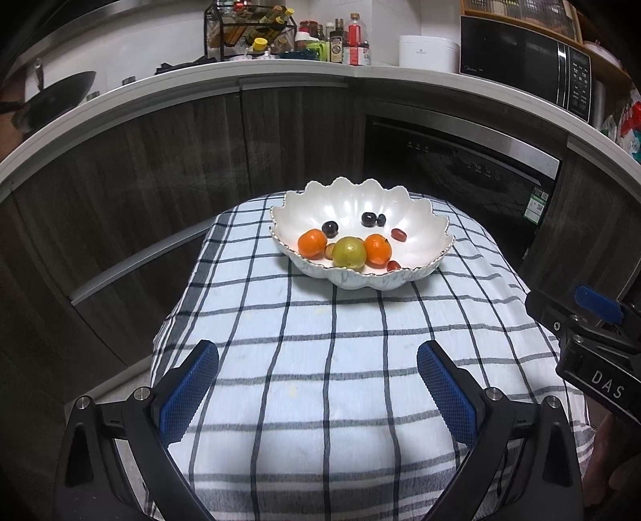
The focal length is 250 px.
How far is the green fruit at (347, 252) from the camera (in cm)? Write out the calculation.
Actual span ≈ 4.9 cm
Edge pixels: (332, 249), (366, 256)
Span in pixels = √((366 - 332)² + (256 - 249)²) = 35 px
Depth = focal length · actual span / span in pixels = 250 · 4.9 / 35 = 35.0 cm
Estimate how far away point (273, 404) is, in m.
0.214
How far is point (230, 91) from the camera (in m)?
0.424
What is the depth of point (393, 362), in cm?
25.1
